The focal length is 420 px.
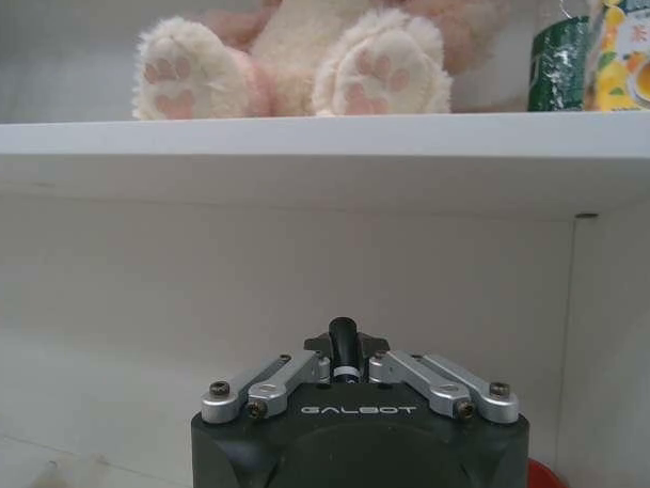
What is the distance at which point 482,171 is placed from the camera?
0.667 ft

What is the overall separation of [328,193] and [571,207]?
174 mm

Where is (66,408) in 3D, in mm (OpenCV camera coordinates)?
(-331, 211, 527)

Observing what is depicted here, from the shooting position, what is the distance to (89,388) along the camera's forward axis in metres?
0.517

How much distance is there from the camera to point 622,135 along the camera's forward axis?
6.20 inches

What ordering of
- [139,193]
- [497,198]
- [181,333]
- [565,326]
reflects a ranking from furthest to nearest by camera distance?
[181,333] → [139,193] → [565,326] → [497,198]

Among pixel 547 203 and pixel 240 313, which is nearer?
pixel 547 203

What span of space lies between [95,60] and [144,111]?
379 millimetres

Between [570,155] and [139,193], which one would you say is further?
[139,193]

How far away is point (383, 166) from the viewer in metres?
0.209

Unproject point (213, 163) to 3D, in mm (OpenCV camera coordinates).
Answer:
(-63, -45, 237)

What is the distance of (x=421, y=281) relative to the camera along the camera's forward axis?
0.410 m

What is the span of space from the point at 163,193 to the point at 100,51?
0.261 m

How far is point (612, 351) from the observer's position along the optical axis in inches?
9.97

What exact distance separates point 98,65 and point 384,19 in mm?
465

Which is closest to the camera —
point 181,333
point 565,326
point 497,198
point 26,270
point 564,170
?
point 564,170

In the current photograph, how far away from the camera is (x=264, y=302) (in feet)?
1.491

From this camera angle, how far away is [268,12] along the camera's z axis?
0.339 meters

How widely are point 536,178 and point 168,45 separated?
0.207 meters

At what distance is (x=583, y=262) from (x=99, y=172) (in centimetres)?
36.9

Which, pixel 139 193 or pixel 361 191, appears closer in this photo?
pixel 361 191

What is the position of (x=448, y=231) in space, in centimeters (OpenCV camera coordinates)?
(12.0, -1.2, 40.5)

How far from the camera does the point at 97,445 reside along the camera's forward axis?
0.510 meters
